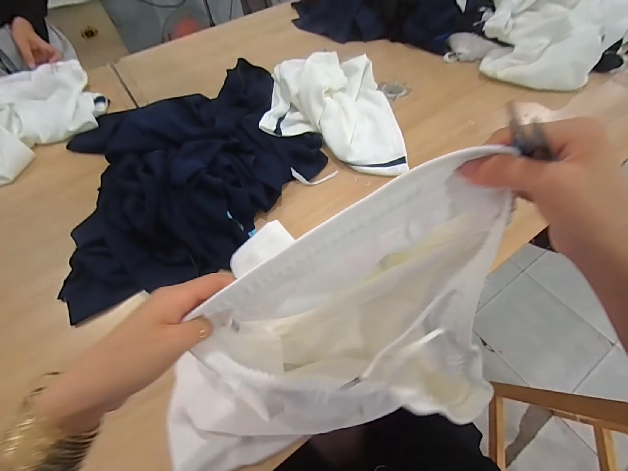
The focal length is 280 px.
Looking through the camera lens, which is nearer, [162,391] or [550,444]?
[162,391]

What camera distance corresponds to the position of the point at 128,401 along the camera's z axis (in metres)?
0.410

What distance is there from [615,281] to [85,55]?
2145 millimetres

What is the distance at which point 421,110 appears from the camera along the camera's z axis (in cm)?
71.4

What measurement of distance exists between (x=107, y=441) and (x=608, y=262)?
584mm

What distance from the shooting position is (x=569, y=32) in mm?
697

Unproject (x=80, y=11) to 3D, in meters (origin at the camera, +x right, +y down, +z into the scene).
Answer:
(-1.191, -1.143, 1.432)

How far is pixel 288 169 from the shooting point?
0.609 m

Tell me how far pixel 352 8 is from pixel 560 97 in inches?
25.90

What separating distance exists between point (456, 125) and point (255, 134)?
1.582ft

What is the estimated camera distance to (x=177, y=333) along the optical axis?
8.15 inches

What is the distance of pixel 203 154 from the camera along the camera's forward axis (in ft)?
1.793

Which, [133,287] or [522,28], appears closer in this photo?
[133,287]

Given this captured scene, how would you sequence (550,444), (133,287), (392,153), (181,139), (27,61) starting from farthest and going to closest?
(550,444) > (27,61) > (392,153) > (181,139) > (133,287)

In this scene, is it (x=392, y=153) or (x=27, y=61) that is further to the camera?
(x=27, y=61)

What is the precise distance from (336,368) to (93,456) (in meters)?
0.348

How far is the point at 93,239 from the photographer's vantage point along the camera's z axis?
1.739ft

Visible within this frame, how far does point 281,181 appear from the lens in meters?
0.574

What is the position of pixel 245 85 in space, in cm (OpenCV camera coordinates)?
(-17.5, -38.2, 71.7)

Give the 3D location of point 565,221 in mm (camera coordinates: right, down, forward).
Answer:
(155, -9, 173)

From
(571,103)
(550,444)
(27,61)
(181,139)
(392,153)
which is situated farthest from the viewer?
(550,444)

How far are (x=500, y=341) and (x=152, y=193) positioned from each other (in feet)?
4.812

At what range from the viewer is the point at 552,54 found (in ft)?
2.366
